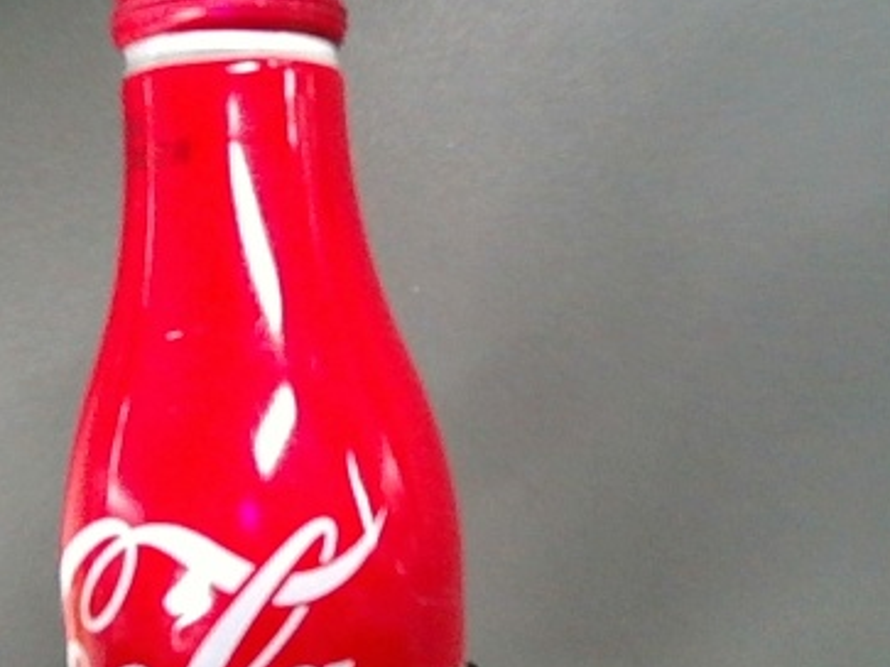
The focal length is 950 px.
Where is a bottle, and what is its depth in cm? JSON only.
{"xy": [266, 611], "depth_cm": 9.8}
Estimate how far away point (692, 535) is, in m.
0.278
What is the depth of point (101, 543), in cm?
10.4
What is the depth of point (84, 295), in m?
0.262
